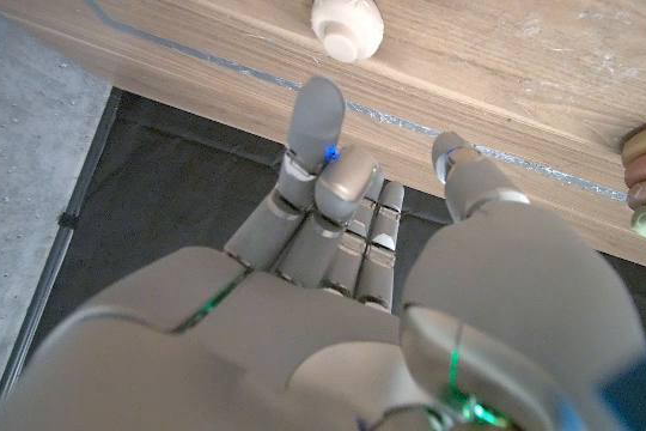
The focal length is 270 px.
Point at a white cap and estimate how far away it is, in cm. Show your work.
Location: (347, 23)
Edge pixels: (315, 31), (382, 31)
Apparent size = 382 - 315 = 67 px
True size ≈ 4.5 cm
Depth = focal length · true size / apparent size = 270 · 4.5 / 67 = 18.1 cm
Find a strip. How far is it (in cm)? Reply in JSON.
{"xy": [547, 171], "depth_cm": 31.5}
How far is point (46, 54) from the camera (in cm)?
43.4
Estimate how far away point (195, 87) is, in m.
0.404
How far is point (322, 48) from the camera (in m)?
0.229
